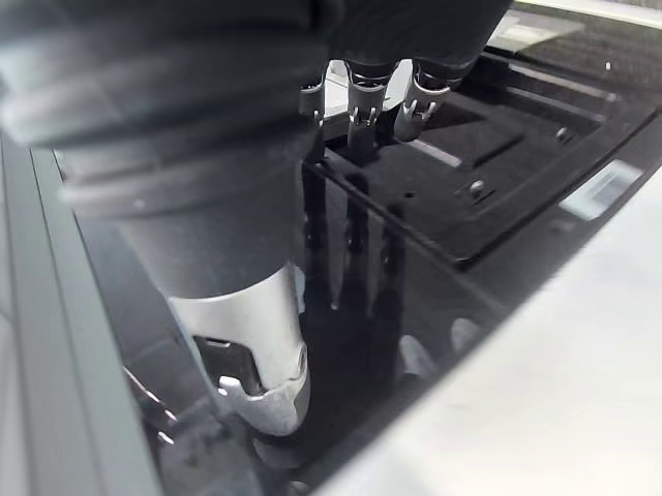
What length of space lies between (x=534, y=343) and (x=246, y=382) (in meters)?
0.110

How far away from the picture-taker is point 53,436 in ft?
0.334

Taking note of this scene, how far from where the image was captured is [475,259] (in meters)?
0.143

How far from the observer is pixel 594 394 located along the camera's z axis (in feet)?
0.350

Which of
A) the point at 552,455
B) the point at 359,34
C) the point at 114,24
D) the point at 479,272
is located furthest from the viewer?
the point at 479,272

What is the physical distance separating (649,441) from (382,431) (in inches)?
3.33

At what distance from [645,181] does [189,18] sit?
22.1cm

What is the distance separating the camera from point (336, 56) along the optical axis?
6.5cm

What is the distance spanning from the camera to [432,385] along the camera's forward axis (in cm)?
11.7

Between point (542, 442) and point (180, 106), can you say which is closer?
point (180, 106)

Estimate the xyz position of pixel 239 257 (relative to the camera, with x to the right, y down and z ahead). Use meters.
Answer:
(-0.016, 0.000, 0.061)

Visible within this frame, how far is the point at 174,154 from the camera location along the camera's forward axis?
0.157 ft

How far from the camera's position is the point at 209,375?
78mm

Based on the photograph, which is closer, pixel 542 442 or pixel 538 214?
pixel 542 442

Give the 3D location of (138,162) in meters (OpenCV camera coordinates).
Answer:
(-0.028, -0.015, 0.048)

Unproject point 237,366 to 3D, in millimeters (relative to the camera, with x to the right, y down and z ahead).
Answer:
(-20, 24, 72)

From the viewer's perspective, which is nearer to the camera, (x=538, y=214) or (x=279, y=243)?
(x=279, y=243)

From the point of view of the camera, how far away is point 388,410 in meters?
0.110

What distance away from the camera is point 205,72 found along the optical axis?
0.141ft

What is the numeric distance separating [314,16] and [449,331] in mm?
117

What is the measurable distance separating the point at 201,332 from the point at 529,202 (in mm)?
164

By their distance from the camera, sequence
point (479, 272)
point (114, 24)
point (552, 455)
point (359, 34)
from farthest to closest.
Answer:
1. point (479, 272)
2. point (552, 455)
3. point (359, 34)
4. point (114, 24)

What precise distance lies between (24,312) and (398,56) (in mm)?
174
